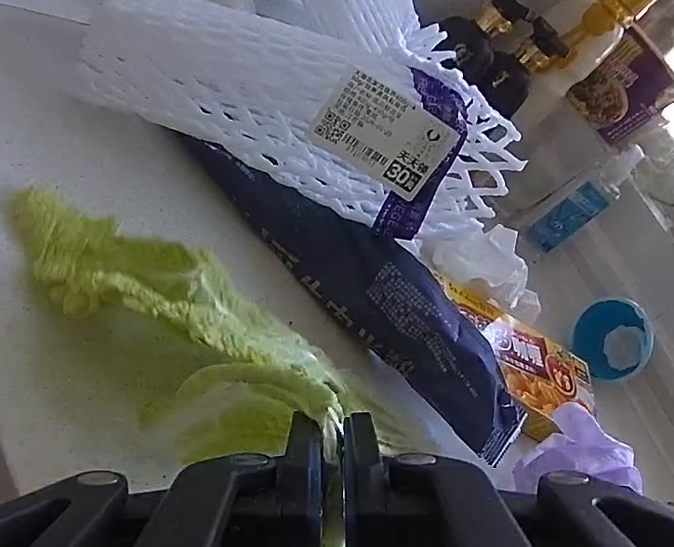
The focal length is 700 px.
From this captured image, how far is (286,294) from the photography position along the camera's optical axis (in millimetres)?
312

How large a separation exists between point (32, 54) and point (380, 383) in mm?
225

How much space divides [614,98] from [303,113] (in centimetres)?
45.0

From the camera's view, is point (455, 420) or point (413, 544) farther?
point (455, 420)

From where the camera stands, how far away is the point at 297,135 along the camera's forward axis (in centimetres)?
28.2

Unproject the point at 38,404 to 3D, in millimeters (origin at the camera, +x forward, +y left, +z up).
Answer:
(187, 89, -39)

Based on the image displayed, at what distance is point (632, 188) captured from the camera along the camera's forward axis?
59.8 centimetres

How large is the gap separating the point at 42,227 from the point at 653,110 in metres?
0.59

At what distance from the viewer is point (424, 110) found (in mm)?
282

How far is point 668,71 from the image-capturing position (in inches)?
22.97

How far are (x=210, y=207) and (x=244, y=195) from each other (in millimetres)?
18

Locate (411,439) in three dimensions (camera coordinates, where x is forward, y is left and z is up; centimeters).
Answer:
(30.5, -3.4, -7.6)

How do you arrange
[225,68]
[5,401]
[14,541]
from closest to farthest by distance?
[14,541]
[5,401]
[225,68]

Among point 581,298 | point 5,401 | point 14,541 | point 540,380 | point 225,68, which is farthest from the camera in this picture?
point 581,298

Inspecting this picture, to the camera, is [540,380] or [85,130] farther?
[540,380]

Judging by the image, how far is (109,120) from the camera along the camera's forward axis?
293 millimetres

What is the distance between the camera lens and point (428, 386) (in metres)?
0.30

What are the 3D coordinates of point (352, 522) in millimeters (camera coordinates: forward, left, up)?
(96, -2, -37)

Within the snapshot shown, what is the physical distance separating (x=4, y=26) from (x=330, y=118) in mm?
163

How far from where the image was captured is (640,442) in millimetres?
532

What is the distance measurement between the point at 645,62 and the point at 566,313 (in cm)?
25.5

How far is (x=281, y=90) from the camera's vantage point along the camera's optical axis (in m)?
0.27

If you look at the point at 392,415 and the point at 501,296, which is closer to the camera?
the point at 392,415
